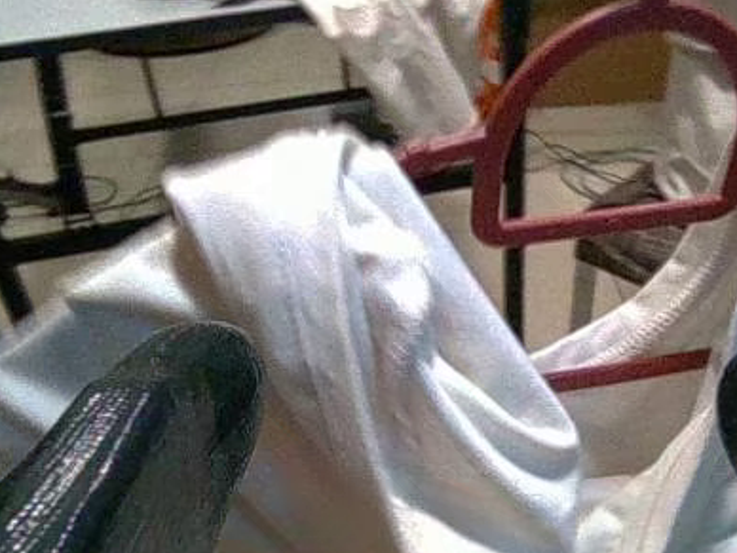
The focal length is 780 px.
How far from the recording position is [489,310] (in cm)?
19.8

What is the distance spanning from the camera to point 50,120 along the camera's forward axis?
2.803ft

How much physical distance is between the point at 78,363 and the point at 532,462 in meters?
0.114

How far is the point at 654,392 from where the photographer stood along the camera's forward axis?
0.837 feet

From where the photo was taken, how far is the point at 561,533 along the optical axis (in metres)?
0.205

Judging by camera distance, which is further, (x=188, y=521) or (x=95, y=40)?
(x=95, y=40)

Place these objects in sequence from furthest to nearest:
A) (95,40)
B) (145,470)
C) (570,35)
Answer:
(95,40) > (570,35) > (145,470)

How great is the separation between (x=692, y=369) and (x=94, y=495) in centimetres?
22.5

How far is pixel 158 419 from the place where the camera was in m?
0.075

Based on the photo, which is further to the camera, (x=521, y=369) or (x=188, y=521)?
(x=521, y=369)

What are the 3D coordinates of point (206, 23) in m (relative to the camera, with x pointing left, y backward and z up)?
(0.149, -0.731, 0.233)

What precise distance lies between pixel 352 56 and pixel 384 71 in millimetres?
37

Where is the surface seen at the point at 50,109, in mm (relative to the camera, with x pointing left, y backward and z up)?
(339, -857, 178)

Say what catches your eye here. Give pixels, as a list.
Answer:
- red hanger (633, 124)

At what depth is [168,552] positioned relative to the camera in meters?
0.076

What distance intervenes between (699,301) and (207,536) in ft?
0.656

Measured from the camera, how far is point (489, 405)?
0.191 metres

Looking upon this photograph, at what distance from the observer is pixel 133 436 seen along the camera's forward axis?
0.072 m
